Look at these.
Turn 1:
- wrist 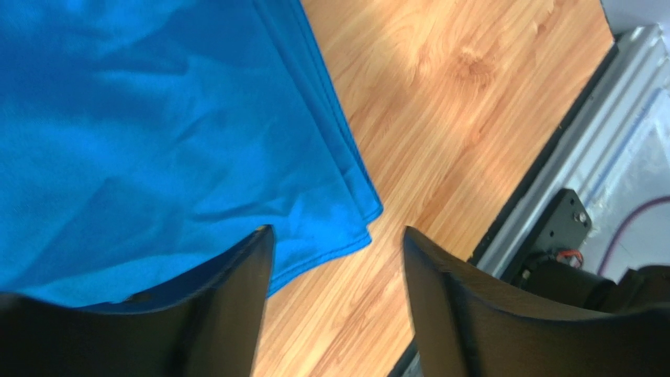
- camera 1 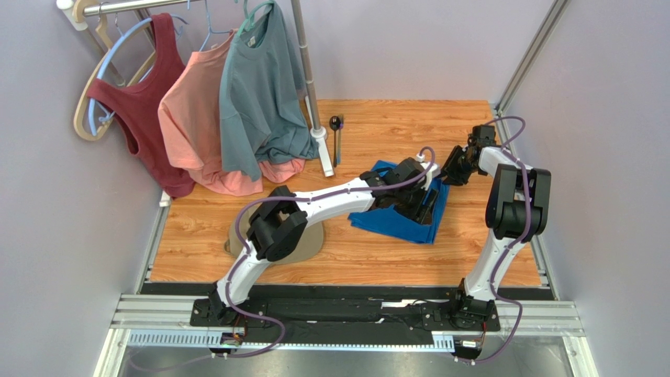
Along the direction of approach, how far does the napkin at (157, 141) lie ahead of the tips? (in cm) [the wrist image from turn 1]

About 5.1 centimeters.

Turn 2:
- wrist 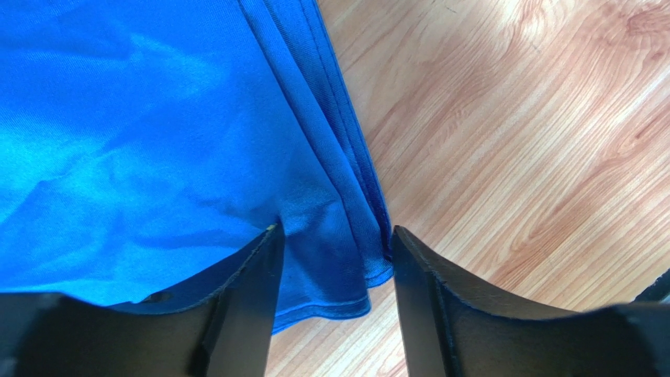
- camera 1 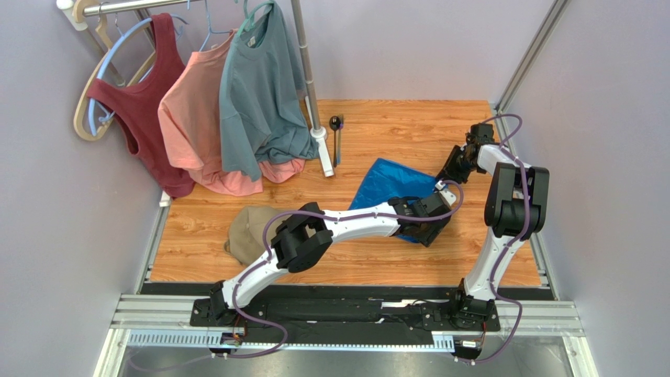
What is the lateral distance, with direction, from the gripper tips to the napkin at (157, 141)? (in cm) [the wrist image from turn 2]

Left: 7.4 centimeters.

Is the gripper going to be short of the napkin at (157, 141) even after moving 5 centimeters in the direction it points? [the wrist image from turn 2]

No.

